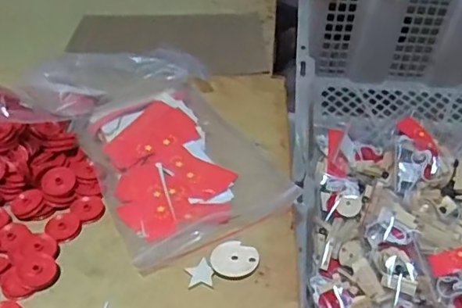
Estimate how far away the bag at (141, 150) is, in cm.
54.0
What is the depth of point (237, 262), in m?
0.420
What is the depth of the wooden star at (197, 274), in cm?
40.9
